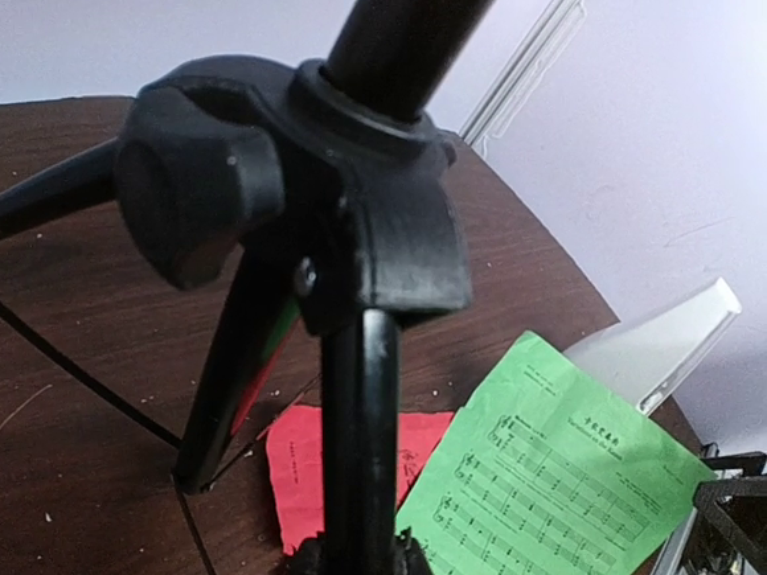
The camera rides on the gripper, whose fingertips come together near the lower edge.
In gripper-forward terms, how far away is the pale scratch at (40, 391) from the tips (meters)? Approximately 0.108 meters.
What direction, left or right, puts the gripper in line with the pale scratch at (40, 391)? My answer: left.
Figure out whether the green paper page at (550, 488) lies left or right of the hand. Right, judging by the image.
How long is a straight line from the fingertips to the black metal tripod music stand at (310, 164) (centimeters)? 8.3 centimeters in a straight line.
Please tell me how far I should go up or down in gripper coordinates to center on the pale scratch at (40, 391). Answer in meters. The up/down offset of the pale scratch at (40, 391) from the tool axis, in gripper coordinates, is 0.033 meters down.
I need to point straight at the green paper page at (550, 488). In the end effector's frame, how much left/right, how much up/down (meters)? It's 0.150 meters right and 0.160 meters down in the gripper's frame.
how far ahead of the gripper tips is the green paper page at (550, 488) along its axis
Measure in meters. Approx. 0.172 meters.
